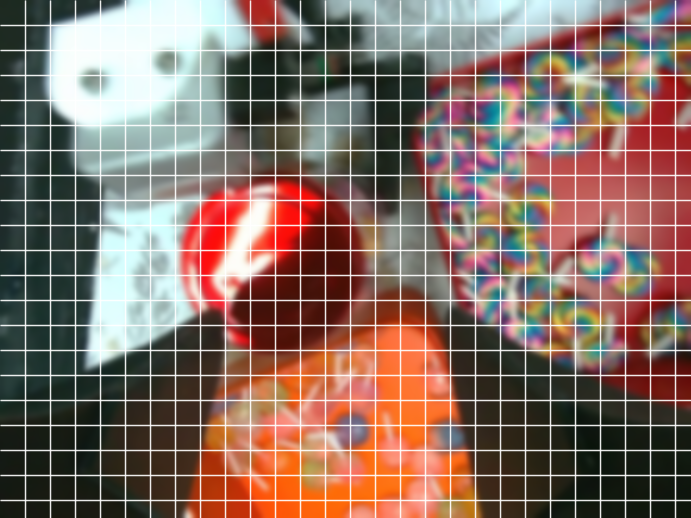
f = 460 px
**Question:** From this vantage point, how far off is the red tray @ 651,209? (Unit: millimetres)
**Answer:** ~248 millimeters

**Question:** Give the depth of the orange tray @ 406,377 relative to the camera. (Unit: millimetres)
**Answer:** ~293 millimeters

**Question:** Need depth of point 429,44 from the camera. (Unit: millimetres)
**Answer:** ~252 millimeters

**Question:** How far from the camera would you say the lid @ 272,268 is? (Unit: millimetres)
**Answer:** ~152 millimeters

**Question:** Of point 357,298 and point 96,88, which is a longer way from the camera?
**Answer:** Point 357,298

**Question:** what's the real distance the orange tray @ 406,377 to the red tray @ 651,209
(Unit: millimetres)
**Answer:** ~170 millimeters

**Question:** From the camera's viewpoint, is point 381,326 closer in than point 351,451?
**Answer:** Yes

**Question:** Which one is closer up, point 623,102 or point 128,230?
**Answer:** Point 623,102

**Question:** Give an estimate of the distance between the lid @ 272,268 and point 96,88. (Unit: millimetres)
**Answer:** ~72 millimeters

